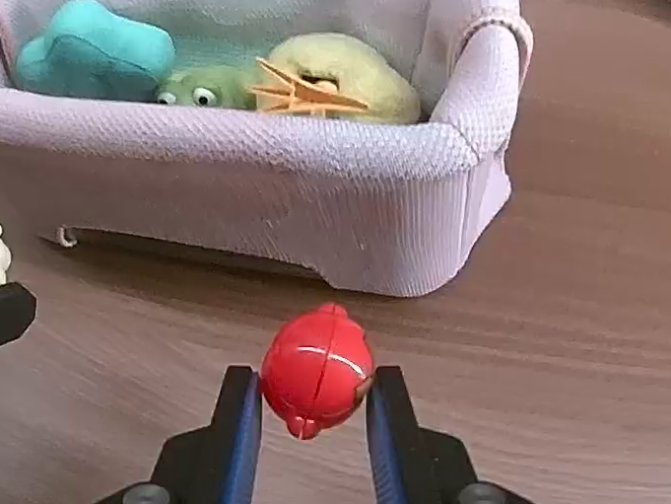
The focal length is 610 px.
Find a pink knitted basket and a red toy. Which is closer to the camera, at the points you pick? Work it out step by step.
Pink knitted basket: pixel (377, 172), depth ≈ 17.0 cm
Red toy: pixel (315, 368), depth ≈ 10.4 cm
Comparison: 10.4 < 17.0
Closer: red toy
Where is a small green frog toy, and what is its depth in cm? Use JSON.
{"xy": [199, 87], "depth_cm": 25.8}
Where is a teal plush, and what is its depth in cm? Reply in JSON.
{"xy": [92, 46], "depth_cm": 23.4}
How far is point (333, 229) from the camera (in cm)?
20.9
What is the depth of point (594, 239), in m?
0.264
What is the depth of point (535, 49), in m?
0.359
